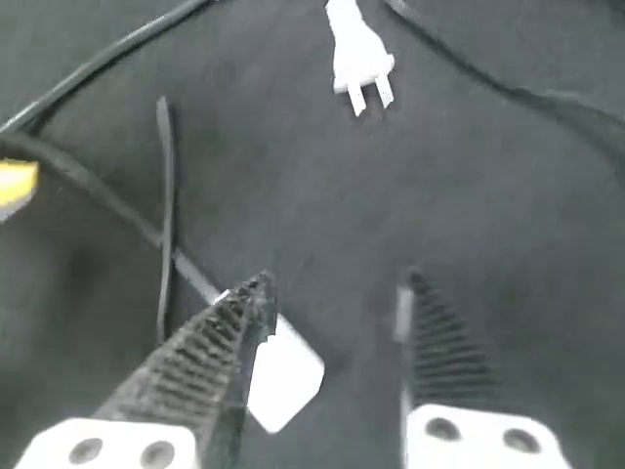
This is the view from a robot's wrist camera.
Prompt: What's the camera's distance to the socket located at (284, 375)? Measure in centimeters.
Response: About 20.2 cm

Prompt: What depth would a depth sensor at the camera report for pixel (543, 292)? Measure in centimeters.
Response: About 20.6 cm

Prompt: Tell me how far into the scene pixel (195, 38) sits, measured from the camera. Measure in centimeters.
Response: About 19.9 cm

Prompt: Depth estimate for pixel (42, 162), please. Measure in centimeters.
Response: About 19.8 cm

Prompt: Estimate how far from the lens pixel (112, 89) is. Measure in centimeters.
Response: About 19.8 cm

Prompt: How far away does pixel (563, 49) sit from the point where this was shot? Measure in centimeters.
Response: About 20.3 cm

